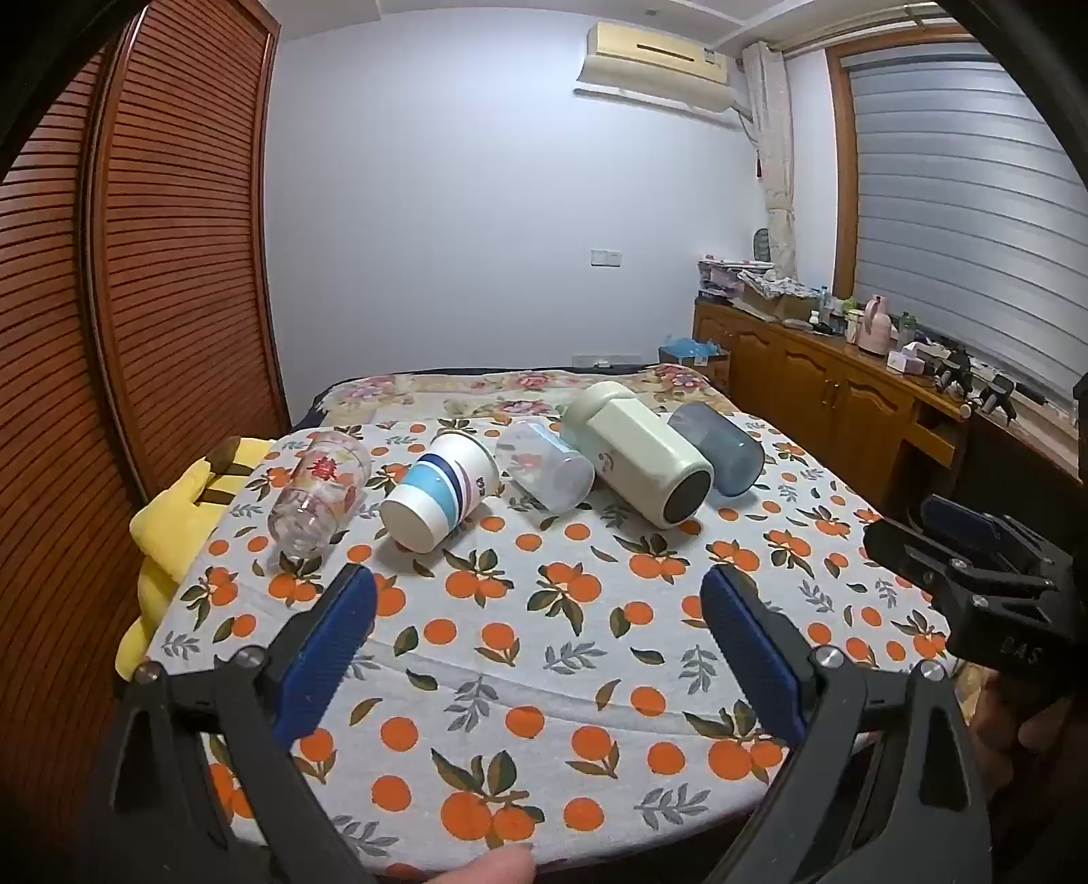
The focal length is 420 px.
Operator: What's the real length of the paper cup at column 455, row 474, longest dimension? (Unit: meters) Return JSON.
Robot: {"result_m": 0.102}
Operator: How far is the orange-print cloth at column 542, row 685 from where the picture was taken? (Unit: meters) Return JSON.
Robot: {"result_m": 0.211}
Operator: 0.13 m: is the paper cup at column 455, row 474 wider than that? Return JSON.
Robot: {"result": false}
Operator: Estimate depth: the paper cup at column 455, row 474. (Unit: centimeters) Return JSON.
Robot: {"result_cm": 31.1}
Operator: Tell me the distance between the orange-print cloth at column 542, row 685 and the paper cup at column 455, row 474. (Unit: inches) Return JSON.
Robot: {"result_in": 6.5}
